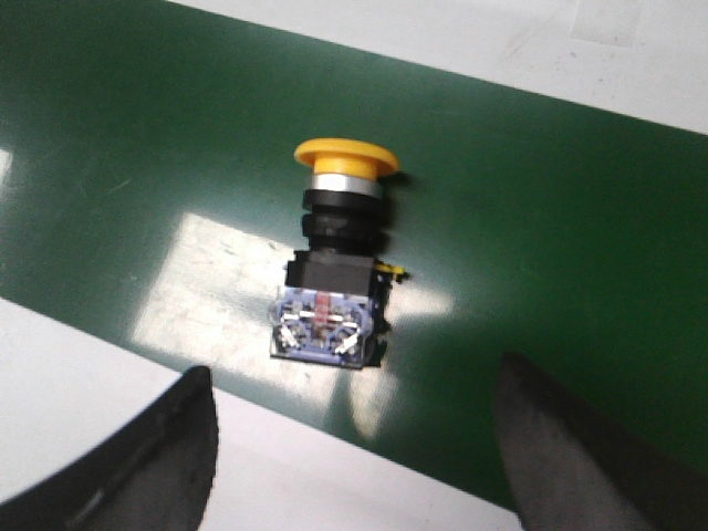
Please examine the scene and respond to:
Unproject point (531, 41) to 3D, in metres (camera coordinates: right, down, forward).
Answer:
(0.097, -0.113, 0.294)

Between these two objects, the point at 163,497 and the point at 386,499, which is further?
the point at 386,499

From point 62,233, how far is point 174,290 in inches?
2.34

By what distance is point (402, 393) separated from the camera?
8.16 inches

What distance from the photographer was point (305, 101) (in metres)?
0.233

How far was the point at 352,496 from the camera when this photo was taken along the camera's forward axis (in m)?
0.272

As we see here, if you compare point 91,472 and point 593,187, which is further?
point 593,187

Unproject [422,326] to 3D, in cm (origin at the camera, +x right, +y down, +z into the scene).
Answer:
(2.8, 2.9, 21.0)

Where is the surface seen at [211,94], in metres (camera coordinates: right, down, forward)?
(-0.061, -0.070, 0.241)

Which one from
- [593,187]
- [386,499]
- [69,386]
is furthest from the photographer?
[69,386]

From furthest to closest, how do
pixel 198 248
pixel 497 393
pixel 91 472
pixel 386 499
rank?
1. pixel 386 499
2. pixel 198 248
3. pixel 497 393
4. pixel 91 472

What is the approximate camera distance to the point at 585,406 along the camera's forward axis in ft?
0.297

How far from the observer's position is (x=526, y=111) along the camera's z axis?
0.711 feet

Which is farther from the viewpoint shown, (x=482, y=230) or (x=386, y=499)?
(x=386, y=499)

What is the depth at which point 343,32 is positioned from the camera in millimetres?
314

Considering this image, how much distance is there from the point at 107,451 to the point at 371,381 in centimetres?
13.8

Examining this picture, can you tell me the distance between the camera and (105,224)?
0.239 m

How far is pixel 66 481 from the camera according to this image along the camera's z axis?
7.3 centimetres

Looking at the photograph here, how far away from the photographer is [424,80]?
22.6 centimetres

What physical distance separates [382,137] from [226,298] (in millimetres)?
92

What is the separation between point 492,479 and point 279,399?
0.277 feet
